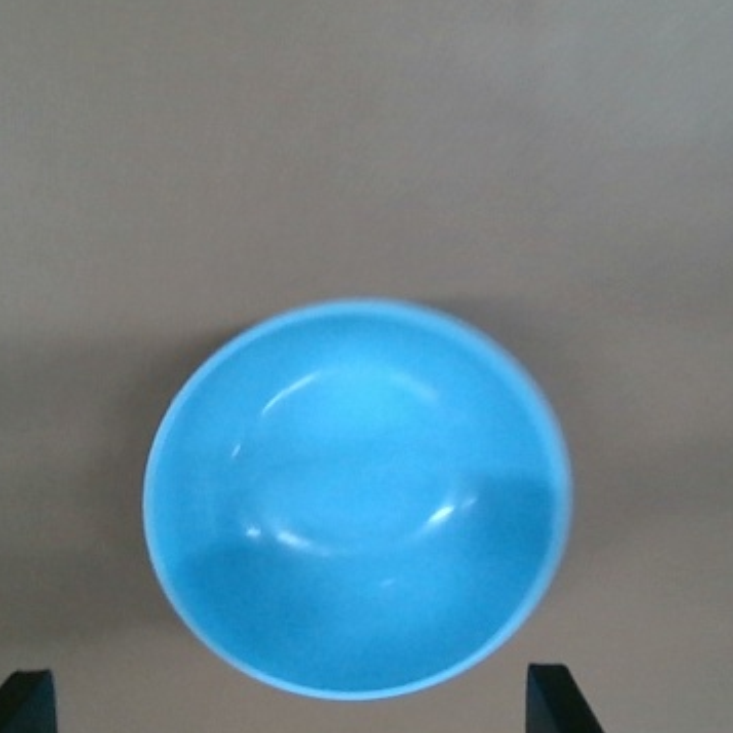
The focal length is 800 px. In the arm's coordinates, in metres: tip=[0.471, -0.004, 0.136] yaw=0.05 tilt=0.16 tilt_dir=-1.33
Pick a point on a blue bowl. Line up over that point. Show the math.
Blue bowl: at (360, 485)
Going straight down, the gripper lands at: (305, 470)
Error right in the image ≈ 0.020 m
Error up in the image ≈ -0.006 m
Image right, in the arm's axes = (cos(yaw), sin(yaw)) = (cos(0.05), sin(0.05)) = (0.999, 0.050)
Image up, in the arm's axes = (-sin(yaw), cos(yaw)) = (-0.050, 0.999)
Move = error right × image right + error up × image up = 0.020 × (0.999, 0.050) + (-0.006) × (-0.050, 0.999) = (0.020, -0.005) m
New position = tip + move = (0.471, -0.004) + (0.020, -0.005) = (0.491, -0.009) m
Distance to move = √(0.020² + (-0.005)²) = 0.021 m
Lined up already (within 0.02 m)? 0.021 ≥ 0.02, so no
